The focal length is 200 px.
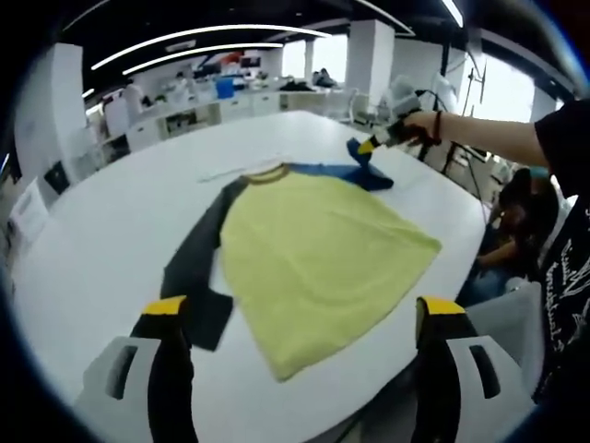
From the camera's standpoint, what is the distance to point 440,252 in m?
0.317

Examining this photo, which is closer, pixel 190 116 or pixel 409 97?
pixel 409 97

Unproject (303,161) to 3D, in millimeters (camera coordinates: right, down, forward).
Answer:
(4, -169, 565)

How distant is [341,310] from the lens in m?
0.240

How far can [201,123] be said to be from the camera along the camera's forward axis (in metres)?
3.578

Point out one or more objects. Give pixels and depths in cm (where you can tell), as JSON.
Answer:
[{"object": "yellow shirt", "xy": [314, 245], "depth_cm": 32.3}, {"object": "strip", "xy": [236, 169], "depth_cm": 51.3}, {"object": "brown collar", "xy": [267, 173], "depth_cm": 49.3}, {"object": "white table", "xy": [111, 240]}, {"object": "blue sleeve", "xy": [355, 171], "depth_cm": 51.8}]

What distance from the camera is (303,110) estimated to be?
10.012 feet

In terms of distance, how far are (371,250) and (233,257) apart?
0.229 m

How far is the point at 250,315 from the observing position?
230 mm

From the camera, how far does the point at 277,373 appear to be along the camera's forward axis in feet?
0.571

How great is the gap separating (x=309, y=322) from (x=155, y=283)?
25.3cm

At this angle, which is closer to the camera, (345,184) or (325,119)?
(345,184)

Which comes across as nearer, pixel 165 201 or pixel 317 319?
pixel 317 319

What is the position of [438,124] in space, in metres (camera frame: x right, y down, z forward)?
(0.250, -0.173, 0.266)

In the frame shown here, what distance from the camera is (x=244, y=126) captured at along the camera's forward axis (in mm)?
838

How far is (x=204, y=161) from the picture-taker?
555mm

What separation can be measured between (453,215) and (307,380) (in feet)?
1.633

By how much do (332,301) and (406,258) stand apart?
0.516ft
